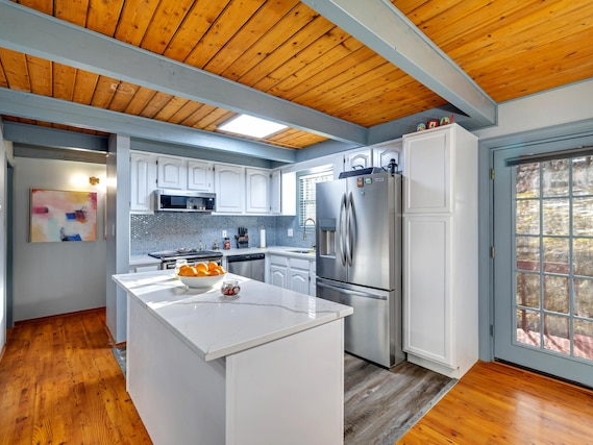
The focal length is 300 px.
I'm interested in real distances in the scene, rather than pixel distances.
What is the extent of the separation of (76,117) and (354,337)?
3.40 m

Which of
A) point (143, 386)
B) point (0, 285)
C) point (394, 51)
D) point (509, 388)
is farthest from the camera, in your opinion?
point (0, 285)

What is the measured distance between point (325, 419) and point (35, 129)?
13.3ft

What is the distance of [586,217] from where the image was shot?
235 cm

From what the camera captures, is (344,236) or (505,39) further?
(344,236)

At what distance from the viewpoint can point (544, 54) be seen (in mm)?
1938

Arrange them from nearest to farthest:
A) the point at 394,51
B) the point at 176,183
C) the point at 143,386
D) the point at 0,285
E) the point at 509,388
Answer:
the point at 394,51, the point at 143,386, the point at 509,388, the point at 0,285, the point at 176,183

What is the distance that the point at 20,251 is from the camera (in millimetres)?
3974

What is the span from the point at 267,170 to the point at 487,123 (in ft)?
10.2

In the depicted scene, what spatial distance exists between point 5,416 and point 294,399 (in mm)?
2251

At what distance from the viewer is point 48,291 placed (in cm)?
417

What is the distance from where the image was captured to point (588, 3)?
4.88 feet

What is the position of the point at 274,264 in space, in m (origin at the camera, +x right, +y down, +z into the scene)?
(-0.32, 0.61, 4.38)

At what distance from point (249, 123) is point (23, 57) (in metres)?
1.82

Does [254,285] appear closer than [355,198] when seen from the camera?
Yes

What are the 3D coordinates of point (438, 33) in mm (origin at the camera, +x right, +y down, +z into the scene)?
(813, -1082, 1715)

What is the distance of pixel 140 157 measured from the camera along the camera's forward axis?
3.65 meters

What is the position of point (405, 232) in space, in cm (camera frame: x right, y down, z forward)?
(103, 10, 281)

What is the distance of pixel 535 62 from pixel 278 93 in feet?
6.08

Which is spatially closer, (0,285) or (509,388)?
(509,388)

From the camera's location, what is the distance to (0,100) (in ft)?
7.95

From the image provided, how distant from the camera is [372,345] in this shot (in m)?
2.85

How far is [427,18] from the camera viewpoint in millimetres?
1579
